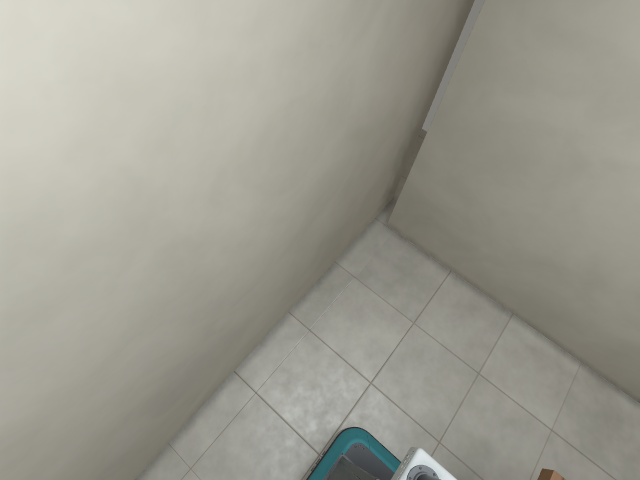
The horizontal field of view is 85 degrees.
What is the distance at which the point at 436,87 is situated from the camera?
5.250ft

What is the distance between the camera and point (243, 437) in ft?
5.541

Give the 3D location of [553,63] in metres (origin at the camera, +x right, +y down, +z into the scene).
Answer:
(0.724, -0.547, 1.088)

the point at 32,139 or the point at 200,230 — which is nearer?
the point at 32,139

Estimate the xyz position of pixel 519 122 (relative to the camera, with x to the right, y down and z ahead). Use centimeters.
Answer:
(72.7, -42.8, 128.0)

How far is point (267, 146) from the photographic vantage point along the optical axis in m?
0.796

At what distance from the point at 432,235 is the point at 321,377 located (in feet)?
3.331

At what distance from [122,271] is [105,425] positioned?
0.633 m

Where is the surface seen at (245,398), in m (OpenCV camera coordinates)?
(-0.375, 0.799, 1.769)

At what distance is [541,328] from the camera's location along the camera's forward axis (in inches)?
77.91

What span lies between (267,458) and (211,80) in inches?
66.52

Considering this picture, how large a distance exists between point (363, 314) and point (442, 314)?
1.516ft

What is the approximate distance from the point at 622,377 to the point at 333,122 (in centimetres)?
202.8

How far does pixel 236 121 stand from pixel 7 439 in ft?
2.534

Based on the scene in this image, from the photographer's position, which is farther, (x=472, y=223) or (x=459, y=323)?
(x=459, y=323)

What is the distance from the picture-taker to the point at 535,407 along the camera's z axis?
1826mm

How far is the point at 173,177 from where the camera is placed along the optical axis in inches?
24.37

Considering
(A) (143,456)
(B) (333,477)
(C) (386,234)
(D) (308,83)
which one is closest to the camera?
(D) (308,83)

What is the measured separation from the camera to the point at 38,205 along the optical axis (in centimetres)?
45.6

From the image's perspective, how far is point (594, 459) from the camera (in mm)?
1729

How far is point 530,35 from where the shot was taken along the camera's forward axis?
3.538 ft

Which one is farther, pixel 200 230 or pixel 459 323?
pixel 459 323

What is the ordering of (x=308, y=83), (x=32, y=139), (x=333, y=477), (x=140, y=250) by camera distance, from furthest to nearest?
(x=333, y=477) > (x=308, y=83) > (x=140, y=250) > (x=32, y=139)
